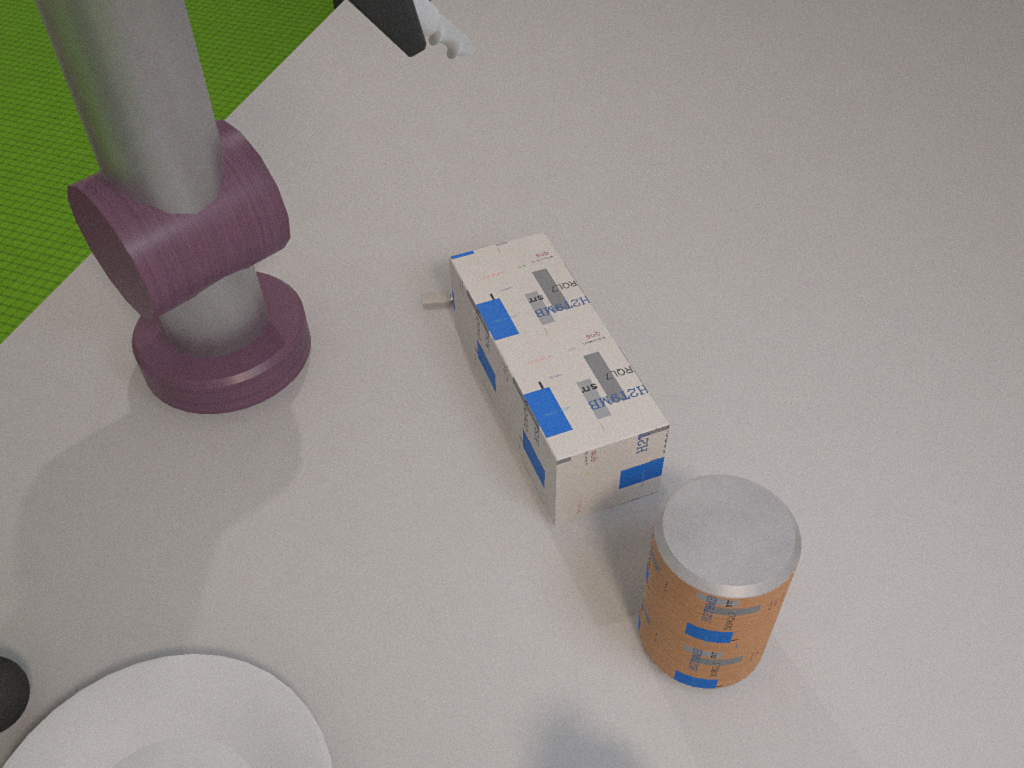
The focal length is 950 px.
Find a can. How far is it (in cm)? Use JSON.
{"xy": [716, 579], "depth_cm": 45.9}
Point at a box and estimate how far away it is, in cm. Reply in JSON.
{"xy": [557, 379], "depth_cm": 60.2}
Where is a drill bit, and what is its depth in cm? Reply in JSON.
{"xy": [442, 30], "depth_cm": 31.0}
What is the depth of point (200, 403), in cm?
66.9
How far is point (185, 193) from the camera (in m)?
0.57
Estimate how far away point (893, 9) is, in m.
1.07
